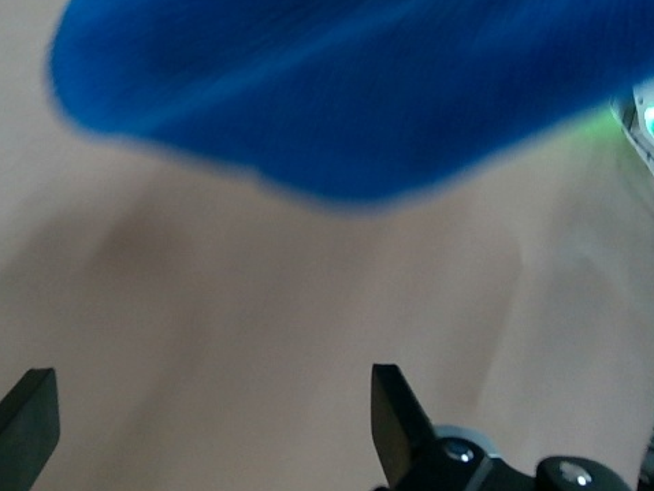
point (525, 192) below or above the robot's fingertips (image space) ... above
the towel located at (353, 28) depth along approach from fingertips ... 2.5 cm
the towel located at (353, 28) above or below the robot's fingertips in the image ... above
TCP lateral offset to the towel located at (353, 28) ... 4.5 cm right
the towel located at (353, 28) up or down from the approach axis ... up
